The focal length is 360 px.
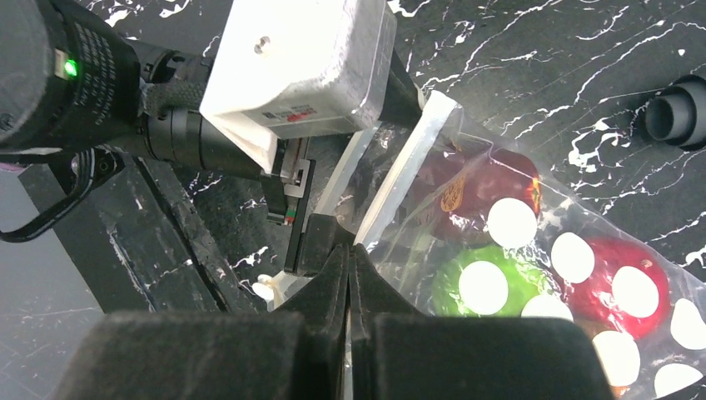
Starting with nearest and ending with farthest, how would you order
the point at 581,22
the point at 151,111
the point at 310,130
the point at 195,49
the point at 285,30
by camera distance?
the point at 285,30, the point at 310,130, the point at 151,111, the point at 581,22, the point at 195,49

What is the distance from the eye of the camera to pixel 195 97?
161 mm

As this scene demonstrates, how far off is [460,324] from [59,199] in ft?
1.510

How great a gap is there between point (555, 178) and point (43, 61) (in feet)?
1.042

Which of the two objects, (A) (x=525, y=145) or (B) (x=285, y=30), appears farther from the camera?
(A) (x=525, y=145)

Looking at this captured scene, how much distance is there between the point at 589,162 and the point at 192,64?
29.3cm

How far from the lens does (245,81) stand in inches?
3.98

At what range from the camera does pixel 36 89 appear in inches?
3.81

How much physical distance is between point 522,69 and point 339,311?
0.282 m

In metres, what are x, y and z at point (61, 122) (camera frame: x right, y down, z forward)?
(-0.089, -0.025, 0.109)

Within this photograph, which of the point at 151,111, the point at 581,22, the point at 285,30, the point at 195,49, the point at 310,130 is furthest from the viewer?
the point at 195,49

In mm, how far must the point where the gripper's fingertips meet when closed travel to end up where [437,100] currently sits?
92

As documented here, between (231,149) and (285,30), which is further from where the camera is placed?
(231,149)

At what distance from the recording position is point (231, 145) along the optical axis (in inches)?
6.63

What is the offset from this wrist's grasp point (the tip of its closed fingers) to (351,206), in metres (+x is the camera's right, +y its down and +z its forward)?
(0.000, -0.017, 0.156)

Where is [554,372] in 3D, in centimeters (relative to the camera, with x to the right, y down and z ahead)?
(1.7, 1.4, 3.1)

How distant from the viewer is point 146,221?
360 mm

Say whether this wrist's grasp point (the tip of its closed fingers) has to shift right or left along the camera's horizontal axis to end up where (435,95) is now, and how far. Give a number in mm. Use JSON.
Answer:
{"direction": "right", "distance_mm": 44}

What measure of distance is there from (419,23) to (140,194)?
12.12 inches

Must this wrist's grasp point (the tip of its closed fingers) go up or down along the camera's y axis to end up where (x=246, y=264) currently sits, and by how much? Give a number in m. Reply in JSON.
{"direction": "down", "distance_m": 0.039}

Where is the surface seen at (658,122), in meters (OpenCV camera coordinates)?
(0.220, -0.058, 0.258)

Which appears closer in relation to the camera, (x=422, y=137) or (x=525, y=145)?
(x=422, y=137)

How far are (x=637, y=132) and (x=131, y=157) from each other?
451 millimetres

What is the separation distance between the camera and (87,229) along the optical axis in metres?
0.369

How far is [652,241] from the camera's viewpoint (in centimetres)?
28.7

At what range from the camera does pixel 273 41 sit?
0.093 meters

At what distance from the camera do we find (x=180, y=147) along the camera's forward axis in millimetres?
170
